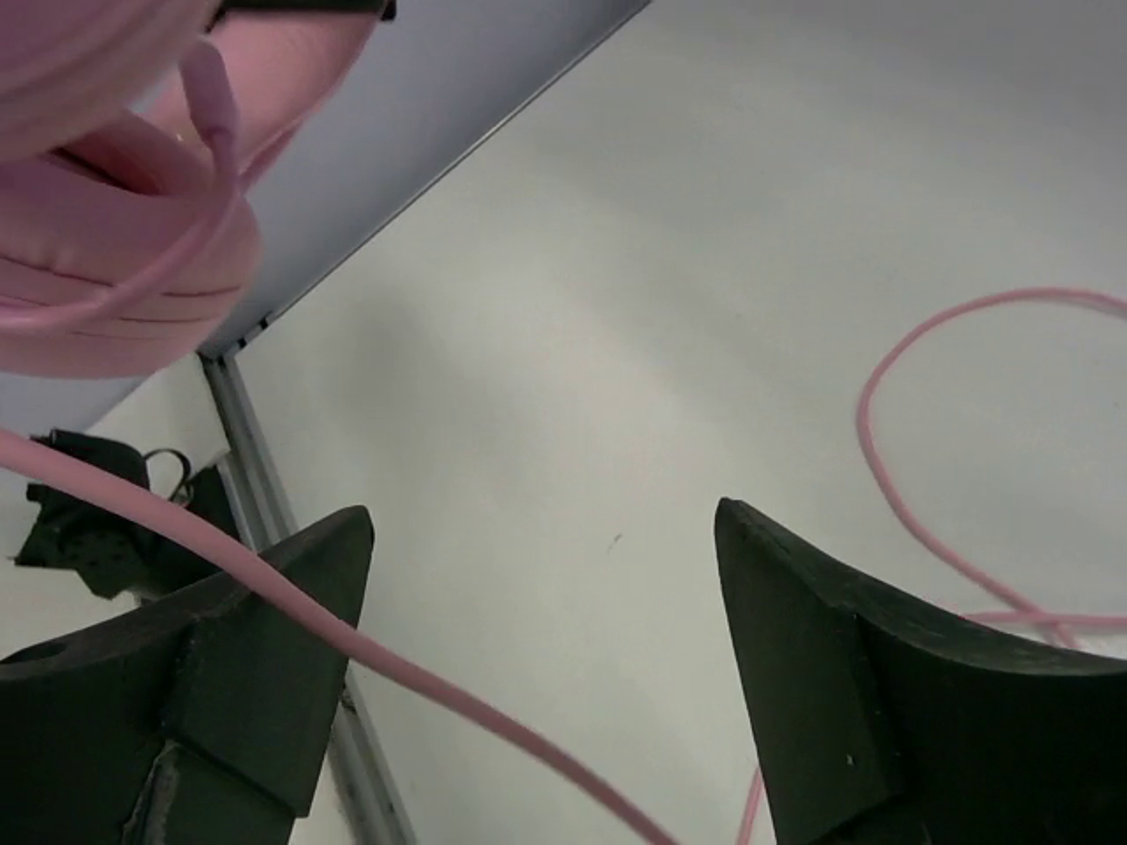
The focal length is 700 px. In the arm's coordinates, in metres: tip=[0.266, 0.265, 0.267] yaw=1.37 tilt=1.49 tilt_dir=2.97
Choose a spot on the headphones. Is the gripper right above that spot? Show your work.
Headphones: pixel (131, 247)
Going straight down, the gripper lands at: (752, 733)
Gap right in the picture ~ -0.051 m
Gap up in the picture ~ 0.032 m
Picture right, in the arm's axes = (cos(yaw), sin(yaw)) = (cos(1.37), sin(1.37)) = (0.199, 0.980)
Picture up, in the arm's axes = (-sin(yaw), cos(yaw)) = (-0.980, 0.199)
Move = gap right * picture right + gap up * picture up = -0.051 * (0.199, 0.980) + 0.032 * (-0.980, 0.199) = (-0.042, -0.044) m
Target = tip + move = (0.266, 0.265) + (-0.042, -0.044) = (0.224, 0.221) m
Distance to move = sqrt((-0.042)**2 + (-0.044)**2) = 0.061 m
Lined up (within 0.02 m)? 0.061 >= 0.02, so no
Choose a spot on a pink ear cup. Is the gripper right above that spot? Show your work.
Pink ear cup: pixel (287, 60)
Going straight down, the gripper lands at: (752, 733)
Gap right in the picture ~ -0.080 m
Gap up in the picture ~ 0.173 m
Picture right, in the arm's axes = (cos(yaw), sin(yaw)) = (cos(1.37), sin(1.37)) = (0.199, 0.980)
Picture up, in the arm's axes = (-sin(yaw), cos(yaw)) = (-0.980, 0.199)
Move = gap right * picture right + gap up * picture up = -0.080 * (0.199, 0.980) + 0.173 * (-0.980, 0.199) = (-0.185, -0.044) m
Target = tip + move = (0.266, 0.265) + (-0.185, -0.044) = (0.081, 0.221) m
Distance to move = sqrt((-0.185)**2 + (-0.044)**2) = 0.190 m
Lined up (within 0.02 m)? 0.190 >= 0.02, so no
